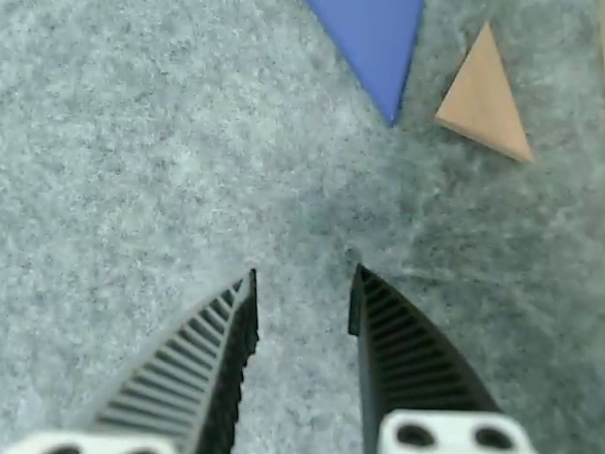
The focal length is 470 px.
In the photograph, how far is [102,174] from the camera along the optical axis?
16.5 centimetres

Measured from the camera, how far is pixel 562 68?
0.149 metres

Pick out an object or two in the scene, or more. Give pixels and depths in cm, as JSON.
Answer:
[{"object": "tan triangle", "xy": [487, 97], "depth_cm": 14.4}, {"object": "dark blue triangle", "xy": [373, 22], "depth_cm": 14.9}]

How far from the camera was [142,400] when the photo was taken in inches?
3.29

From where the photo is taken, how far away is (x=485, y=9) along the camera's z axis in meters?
0.152

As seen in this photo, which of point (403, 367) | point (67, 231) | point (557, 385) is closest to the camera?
point (403, 367)

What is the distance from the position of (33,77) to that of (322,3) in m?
0.106

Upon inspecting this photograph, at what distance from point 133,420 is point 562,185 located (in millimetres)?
137

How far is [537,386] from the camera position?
146 millimetres

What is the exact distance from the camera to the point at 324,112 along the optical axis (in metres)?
0.157

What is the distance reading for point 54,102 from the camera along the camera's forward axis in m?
0.167

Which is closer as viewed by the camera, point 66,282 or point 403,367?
point 403,367

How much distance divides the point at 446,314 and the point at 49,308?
0.136 metres

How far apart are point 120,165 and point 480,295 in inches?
5.07

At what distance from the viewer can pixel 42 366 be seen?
16.5cm

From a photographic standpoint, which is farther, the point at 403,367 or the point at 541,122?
the point at 541,122

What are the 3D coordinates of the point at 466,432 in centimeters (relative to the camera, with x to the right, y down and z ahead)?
(2.6, 3.2, 7.3)

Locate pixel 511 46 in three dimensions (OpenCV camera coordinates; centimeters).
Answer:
(6.7, -5.8, 15.1)
